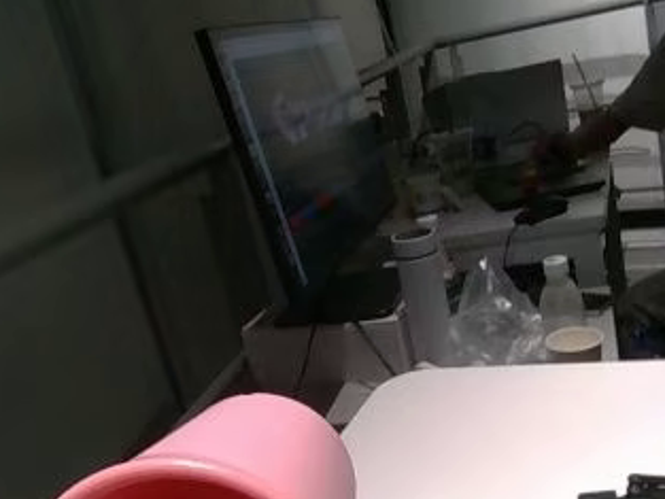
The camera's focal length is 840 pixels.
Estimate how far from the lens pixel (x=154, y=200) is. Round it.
156 centimetres
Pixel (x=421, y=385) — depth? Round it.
86 centimetres
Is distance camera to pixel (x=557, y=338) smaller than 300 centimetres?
yes
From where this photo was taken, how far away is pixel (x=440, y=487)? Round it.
66 centimetres
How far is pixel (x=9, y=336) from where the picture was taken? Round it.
114 centimetres
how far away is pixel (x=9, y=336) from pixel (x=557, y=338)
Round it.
76 centimetres
